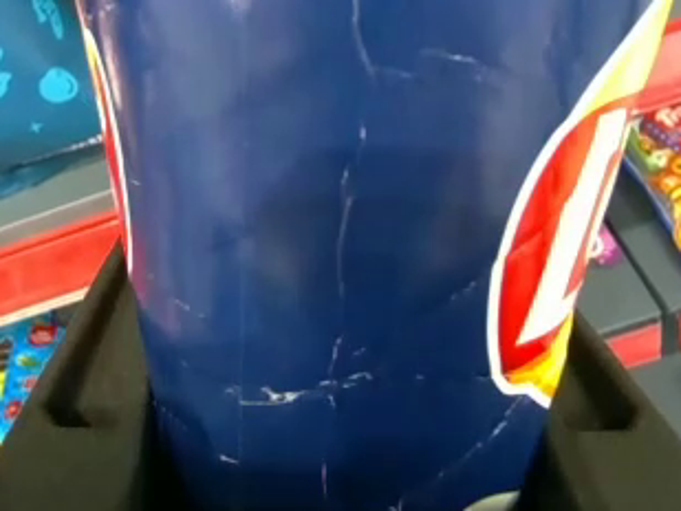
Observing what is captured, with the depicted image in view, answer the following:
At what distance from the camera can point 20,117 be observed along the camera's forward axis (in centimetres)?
29.9

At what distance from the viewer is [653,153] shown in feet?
2.44

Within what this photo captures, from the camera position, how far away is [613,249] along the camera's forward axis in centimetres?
73.1

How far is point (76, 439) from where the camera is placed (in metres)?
0.06

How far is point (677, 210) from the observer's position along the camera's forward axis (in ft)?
2.35

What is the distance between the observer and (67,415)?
0.217 ft

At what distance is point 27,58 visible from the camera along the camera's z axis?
29.2cm

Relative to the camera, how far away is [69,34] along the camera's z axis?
306mm

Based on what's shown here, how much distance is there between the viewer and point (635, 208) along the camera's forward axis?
0.75 meters
